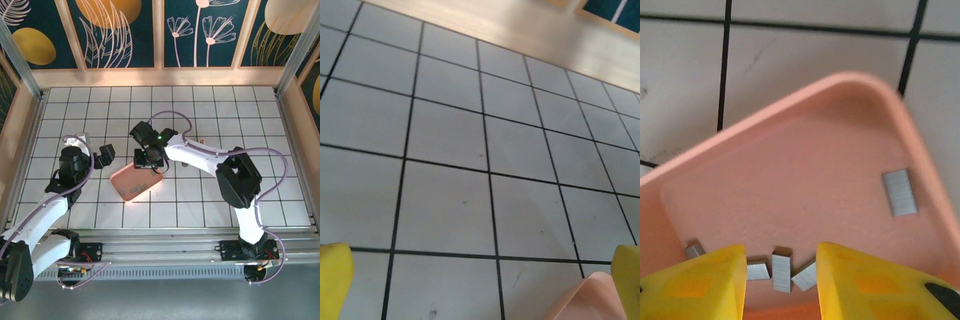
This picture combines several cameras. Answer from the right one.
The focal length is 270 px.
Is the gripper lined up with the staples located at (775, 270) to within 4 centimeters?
no

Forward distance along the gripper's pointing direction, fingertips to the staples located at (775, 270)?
5.8 centimeters

